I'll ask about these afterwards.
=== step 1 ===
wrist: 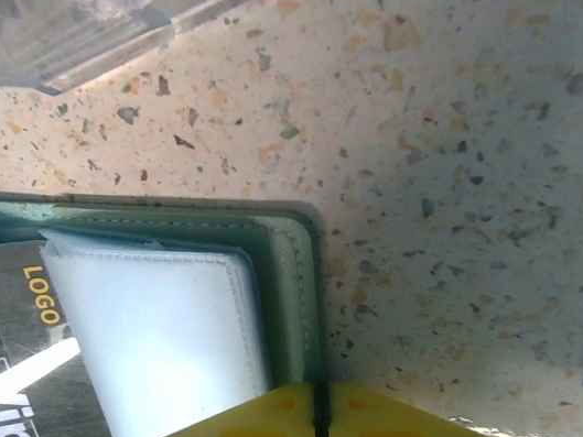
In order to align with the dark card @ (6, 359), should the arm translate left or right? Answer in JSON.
{"result": "left"}

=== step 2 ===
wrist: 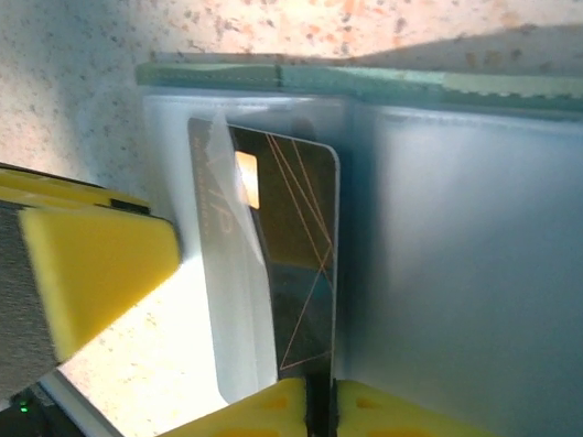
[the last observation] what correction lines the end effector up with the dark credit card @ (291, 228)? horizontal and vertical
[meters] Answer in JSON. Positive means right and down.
{"right_m": -0.007, "down_m": -0.034}

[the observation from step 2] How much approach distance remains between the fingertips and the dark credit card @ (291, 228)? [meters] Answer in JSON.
{"result_m": 0.016}

